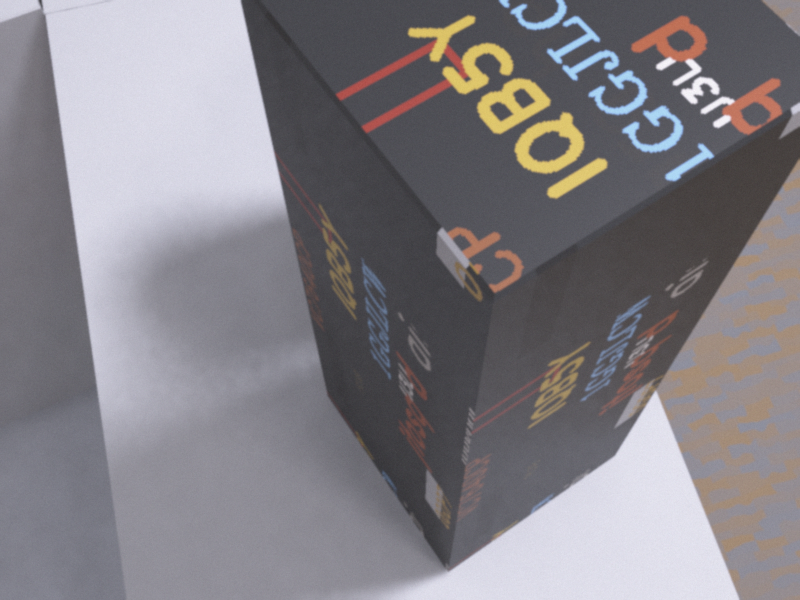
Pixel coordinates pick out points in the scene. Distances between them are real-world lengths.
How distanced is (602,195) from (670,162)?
12 millimetres

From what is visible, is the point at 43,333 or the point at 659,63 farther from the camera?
the point at 43,333

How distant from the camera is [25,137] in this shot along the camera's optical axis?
477 mm

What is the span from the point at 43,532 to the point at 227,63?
0.41 metres

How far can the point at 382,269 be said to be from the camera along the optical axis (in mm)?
181

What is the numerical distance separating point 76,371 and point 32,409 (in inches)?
1.96

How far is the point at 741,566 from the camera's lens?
125.7 cm

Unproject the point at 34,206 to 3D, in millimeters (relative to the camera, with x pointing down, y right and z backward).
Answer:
(-49, -192, -523)

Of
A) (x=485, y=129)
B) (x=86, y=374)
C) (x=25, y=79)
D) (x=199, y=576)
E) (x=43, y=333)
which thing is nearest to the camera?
(x=485, y=129)

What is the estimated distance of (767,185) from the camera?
173 mm

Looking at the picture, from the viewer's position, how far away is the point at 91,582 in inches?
26.09

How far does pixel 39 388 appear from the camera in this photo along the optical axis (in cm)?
68.6

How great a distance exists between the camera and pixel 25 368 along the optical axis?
656mm

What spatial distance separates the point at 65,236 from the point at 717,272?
17.07 inches

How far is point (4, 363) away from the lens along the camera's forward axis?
25.17 inches

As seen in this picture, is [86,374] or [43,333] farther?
[86,374]

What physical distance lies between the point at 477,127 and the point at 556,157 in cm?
1.3

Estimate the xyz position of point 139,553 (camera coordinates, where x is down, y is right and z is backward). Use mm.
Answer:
(81, -83, -318)

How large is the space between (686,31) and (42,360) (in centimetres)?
58.0

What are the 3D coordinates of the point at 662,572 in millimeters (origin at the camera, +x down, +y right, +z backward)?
(86, 82, -313)

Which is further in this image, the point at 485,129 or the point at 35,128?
the point at 35,128

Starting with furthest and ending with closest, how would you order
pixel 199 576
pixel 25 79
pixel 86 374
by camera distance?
1. pixel 86 374
2. pixel 25 79
3. pixel 199 576

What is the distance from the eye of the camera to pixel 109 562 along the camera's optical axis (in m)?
0.67
